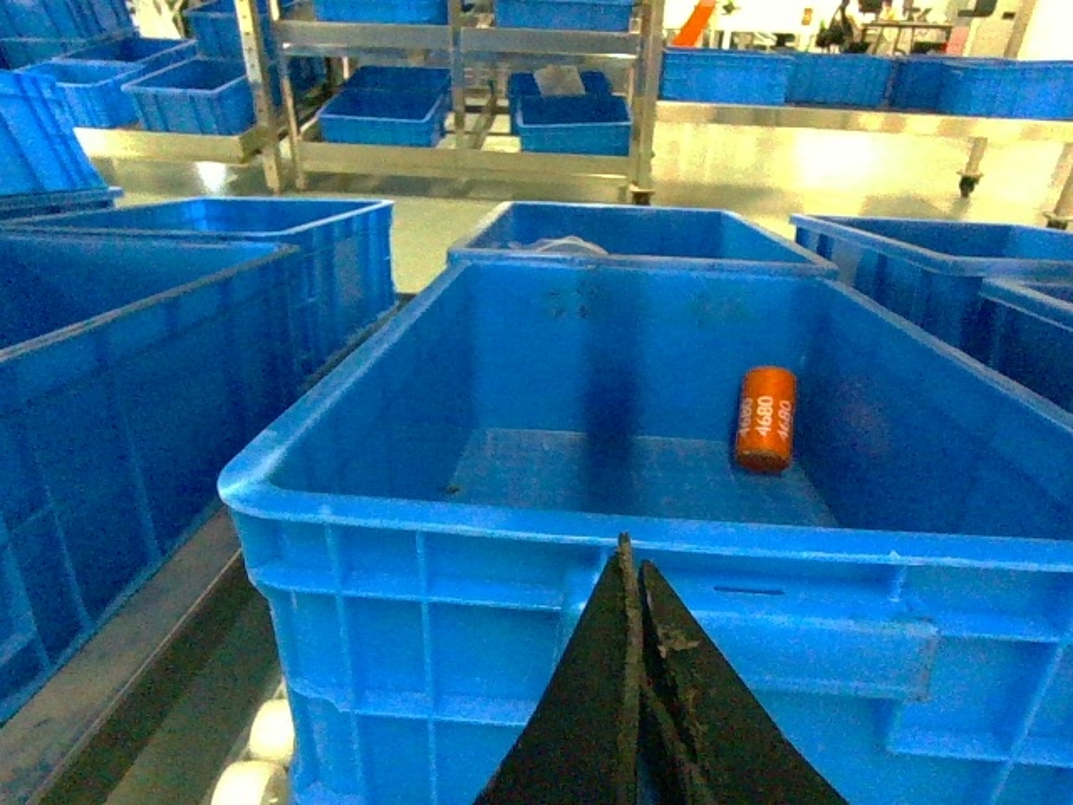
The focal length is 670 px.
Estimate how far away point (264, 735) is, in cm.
31.9
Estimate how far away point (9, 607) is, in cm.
30.9
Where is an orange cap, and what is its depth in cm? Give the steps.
Position in the image: (767, 418)
Opposite edges: (761, 472), (768, 366)
Apparent span = √((768 − 761)² + (472 − 366)²) = 106 px
Real span ≈ 9.2 cm
Distance from the camera = focal length × real span / apparent span = 670 × 9.2 / 106 = 58.2 cm
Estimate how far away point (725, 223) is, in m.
0.98
